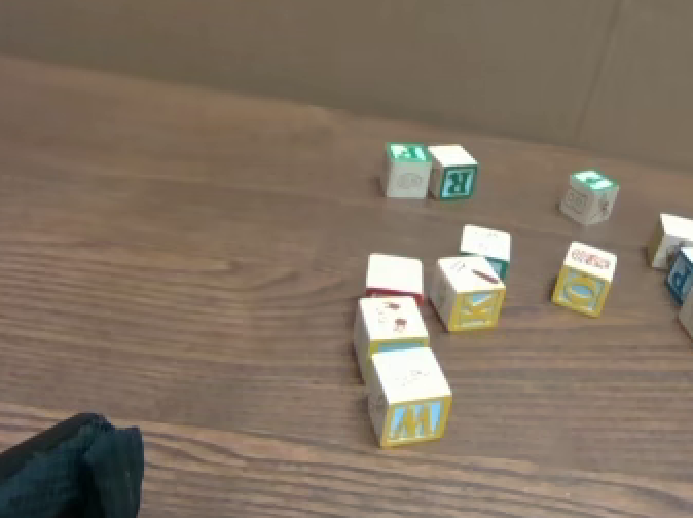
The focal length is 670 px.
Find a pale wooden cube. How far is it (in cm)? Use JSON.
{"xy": [410, 397], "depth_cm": 28.9}
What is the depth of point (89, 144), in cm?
48.0
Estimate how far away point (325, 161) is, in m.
0.522
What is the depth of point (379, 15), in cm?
58.6
